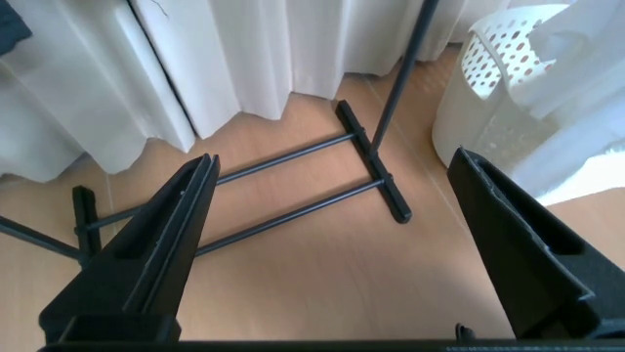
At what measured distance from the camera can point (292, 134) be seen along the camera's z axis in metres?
0.930

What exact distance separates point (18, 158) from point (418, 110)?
1.036 metres

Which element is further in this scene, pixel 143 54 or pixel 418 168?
pixel 418 168

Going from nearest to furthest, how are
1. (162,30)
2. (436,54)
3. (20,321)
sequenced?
(162,30), (20,321), (436,54)

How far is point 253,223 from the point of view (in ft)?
2.649

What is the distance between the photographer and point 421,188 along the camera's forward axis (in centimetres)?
86.7

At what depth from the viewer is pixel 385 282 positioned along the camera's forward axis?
0.753m

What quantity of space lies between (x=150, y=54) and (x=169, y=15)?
0.259 feet

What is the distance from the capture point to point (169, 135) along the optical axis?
2.655ft

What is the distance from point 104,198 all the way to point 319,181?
560mm

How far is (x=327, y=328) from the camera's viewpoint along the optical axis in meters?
0.703

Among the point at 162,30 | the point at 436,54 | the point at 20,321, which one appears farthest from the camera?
the point at 436,54

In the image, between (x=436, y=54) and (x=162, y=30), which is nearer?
(x=162, y=30)

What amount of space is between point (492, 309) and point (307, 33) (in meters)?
0.783

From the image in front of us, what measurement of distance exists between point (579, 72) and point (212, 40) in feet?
2.153

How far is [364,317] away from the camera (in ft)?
2.346

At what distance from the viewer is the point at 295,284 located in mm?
745

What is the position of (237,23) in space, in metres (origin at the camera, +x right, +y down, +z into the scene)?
(-0.143, -0.307, 0.650)

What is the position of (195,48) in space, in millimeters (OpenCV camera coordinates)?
(-234, -263, 664)

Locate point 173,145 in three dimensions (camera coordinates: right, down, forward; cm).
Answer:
(-35.5, -7.8, 84.2)

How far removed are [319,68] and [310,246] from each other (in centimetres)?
47.0

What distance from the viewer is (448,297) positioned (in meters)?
0.739

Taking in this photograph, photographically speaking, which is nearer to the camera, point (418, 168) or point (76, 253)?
point (76, 253)
